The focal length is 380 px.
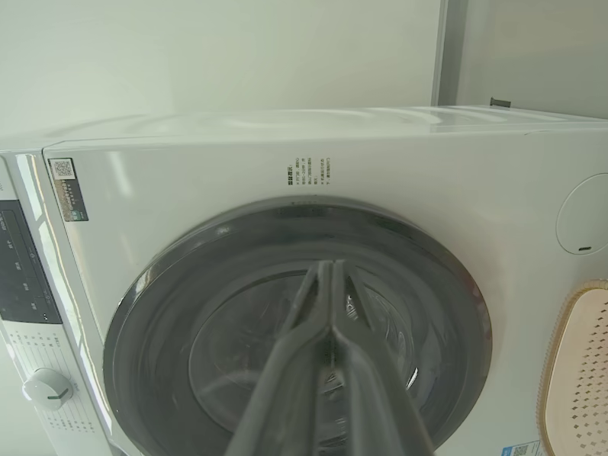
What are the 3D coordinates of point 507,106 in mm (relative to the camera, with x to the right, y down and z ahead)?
(450, -271, 803)

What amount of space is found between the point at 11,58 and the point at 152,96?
34.0cm

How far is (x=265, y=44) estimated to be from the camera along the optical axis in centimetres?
100.3

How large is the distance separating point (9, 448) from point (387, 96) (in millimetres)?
2072

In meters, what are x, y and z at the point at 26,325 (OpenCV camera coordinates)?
(-0.349, 0.123, 0.495)

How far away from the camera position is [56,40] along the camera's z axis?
39.54 inches

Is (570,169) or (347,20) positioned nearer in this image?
(570,169)

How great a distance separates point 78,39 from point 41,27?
0.09 meters

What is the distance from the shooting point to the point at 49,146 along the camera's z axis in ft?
1.37

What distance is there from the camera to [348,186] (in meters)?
0.42

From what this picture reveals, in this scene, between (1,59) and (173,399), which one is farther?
(1,59)

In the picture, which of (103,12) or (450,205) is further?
(103,12)

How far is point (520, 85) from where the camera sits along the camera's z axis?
756 mm

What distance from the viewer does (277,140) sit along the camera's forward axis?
41.1 centimetres

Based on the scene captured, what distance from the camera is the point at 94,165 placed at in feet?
1.36

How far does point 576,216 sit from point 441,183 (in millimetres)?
189

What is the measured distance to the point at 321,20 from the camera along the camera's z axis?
38.53 inches

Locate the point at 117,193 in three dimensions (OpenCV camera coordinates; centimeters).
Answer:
(-19.5, -3.5, 42.3)

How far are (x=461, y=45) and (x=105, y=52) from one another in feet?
3.00

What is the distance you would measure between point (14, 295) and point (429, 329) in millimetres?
517

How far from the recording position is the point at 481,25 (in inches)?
35.95
